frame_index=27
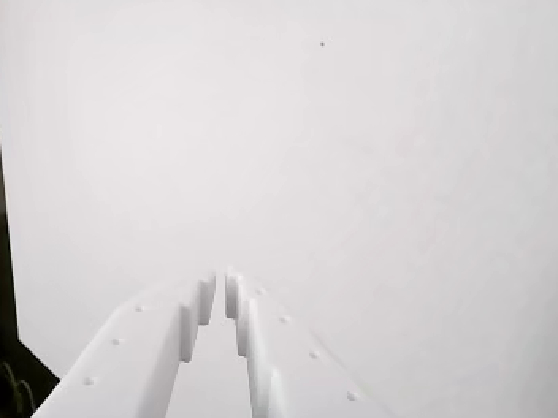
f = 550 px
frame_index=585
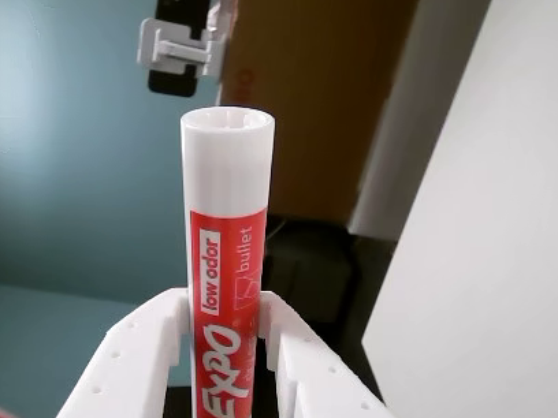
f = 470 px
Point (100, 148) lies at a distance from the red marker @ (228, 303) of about 341.3 centimeters.
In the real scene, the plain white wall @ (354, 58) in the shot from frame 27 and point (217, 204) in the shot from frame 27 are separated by 9.6 centimeters, point to point.
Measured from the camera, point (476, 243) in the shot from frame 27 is 19.0 centimeters away.
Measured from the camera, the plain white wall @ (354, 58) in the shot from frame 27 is 19.9 centimeters away.
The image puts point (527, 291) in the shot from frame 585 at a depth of 30.8 centimeters.
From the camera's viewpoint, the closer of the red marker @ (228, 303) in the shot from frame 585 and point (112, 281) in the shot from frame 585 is the red marker @ (228, 303) in the shot from frame 585.
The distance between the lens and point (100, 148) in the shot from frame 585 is 327.4 centimeters.
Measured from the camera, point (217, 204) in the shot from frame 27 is 26.0 centimeters away.
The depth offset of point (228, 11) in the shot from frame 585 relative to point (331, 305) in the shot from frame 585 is -237.1 centimeters.
